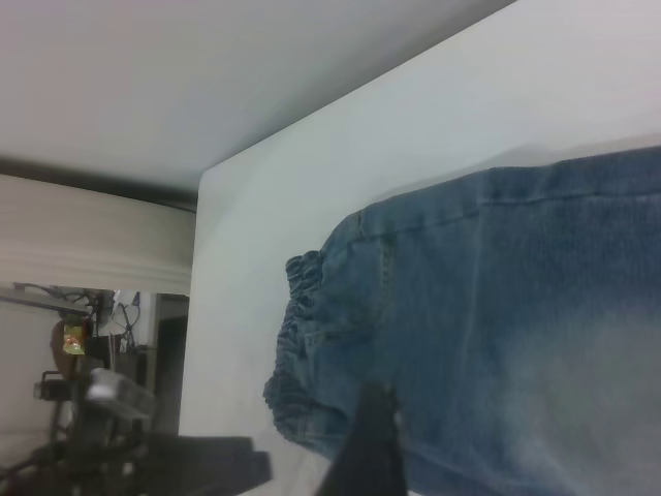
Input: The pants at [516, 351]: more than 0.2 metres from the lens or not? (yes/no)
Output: Yes.
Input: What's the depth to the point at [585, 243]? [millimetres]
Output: About 290 millimetres.
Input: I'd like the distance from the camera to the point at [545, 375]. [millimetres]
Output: About 291 millimetres.
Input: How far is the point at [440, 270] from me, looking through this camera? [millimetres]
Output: About 366 millimetres.
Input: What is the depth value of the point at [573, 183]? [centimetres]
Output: About 30.4 centimetres.
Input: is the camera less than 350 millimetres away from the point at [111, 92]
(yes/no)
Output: No.
